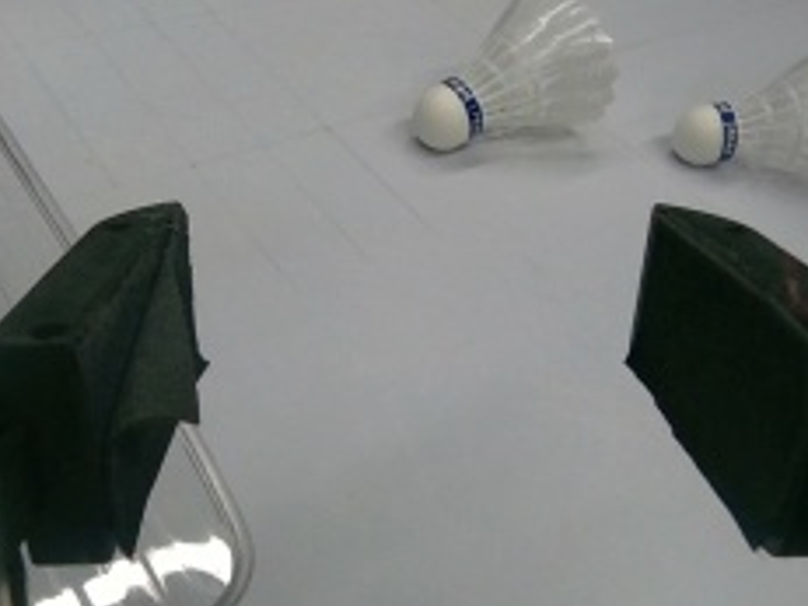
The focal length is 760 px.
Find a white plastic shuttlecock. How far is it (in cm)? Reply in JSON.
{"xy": [533, 85], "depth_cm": 30.3}
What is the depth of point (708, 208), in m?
0.32
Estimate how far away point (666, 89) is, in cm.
38.1
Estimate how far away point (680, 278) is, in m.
0.10
